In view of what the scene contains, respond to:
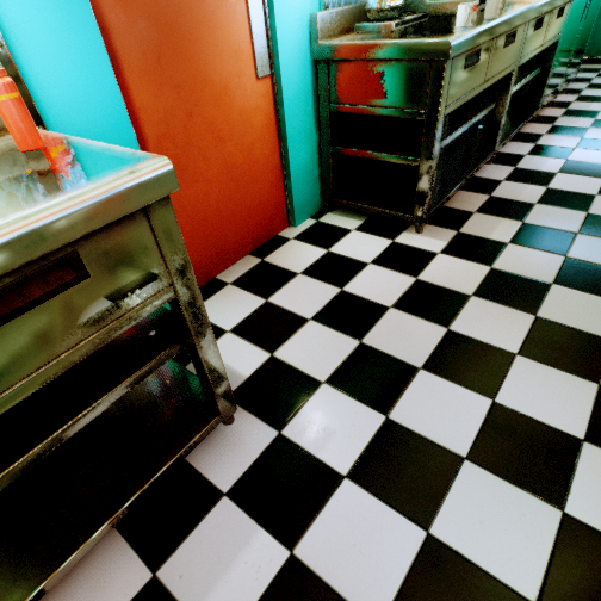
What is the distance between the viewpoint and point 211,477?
4.88ft

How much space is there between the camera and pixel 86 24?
153 cm

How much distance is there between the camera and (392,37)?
2349mm

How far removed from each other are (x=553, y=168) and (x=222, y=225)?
2.97 meters

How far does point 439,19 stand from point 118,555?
12.0 feet

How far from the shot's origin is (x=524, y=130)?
4324mm

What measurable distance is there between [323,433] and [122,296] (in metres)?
1.01

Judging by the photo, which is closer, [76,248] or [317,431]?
[76,248]

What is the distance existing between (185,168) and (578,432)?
7.38ft

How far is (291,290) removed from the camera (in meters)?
2.42

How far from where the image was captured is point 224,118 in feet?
7.44

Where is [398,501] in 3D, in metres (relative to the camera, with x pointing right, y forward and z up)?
(0.36, 1.37, -0.74)

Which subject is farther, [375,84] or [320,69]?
[320,69]

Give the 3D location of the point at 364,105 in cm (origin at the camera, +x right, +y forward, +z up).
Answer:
(41, 256, 125)

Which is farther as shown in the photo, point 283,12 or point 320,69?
point 320,69

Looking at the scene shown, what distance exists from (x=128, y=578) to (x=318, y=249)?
2147 mm

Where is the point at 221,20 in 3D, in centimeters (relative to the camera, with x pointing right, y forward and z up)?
(-42, 206, 145)

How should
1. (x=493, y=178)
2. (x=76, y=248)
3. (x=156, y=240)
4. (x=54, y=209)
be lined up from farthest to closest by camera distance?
(x=493, y=178)
(x=156, y=240)
(x=76, y=248)
(x=54, y=209)

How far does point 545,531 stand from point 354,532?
630mm

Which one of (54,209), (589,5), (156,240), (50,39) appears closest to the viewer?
(54,209)

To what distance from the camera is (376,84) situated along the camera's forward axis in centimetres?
244

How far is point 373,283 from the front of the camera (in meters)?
2.41

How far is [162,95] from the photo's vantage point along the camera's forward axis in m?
1.93
